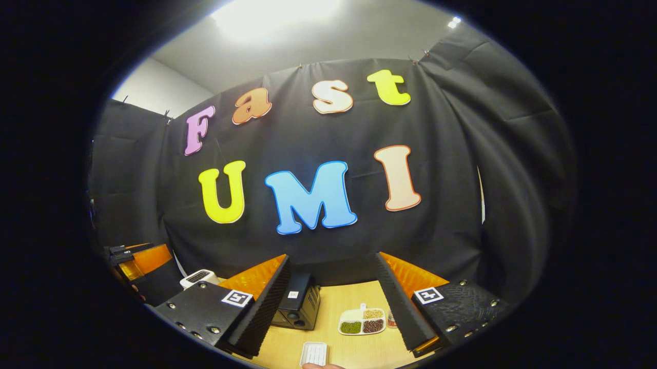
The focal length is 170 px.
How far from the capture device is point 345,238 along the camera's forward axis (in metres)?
0.639

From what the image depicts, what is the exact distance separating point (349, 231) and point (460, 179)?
578 millimetres

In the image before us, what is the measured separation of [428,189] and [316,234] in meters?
0.522

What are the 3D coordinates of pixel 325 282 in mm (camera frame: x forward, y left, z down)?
(639, 15, 489)

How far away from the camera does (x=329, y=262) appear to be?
0.640m

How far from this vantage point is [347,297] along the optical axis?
539 millimetres

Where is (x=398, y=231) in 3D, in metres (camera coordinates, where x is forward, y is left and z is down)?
(0.623, -0.288, 0.208)

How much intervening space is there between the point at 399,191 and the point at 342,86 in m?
0.622

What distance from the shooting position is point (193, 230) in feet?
2.150

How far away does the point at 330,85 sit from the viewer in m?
0.663

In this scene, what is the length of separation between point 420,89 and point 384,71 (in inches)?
8.93

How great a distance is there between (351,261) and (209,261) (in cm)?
77.8

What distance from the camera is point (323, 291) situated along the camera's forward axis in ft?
1.997

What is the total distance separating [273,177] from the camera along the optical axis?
0.660m

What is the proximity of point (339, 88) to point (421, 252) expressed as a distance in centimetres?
96.5

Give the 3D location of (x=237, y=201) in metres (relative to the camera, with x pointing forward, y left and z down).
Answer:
(0.665, 0.418, 0.068)

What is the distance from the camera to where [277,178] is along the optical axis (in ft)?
2.161

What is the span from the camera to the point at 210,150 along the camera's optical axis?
66.7cm
